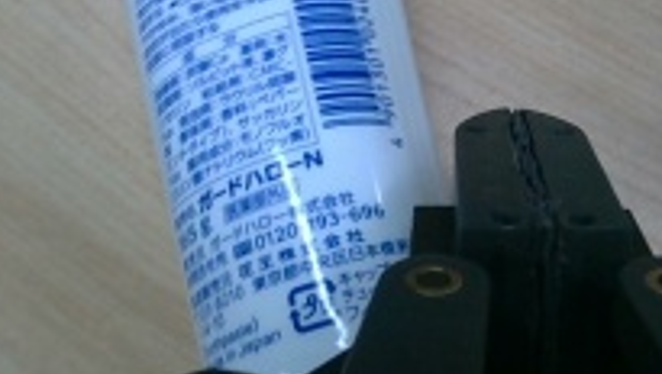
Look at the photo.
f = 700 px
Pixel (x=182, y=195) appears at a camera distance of 13.2 centimeters.
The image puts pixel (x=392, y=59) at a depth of 13.0 centimeters.
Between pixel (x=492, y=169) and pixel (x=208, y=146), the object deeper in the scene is pixel (x=208, y=146).
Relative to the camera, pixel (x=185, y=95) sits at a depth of 13.3 centimeters.
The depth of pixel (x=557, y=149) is 9.0 centimeters.
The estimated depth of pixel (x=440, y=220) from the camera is 9.1 centimeters.
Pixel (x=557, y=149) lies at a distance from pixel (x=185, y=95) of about 7.1 centimeters.
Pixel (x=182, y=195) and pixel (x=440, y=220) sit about 5.8 centimeters from each other.
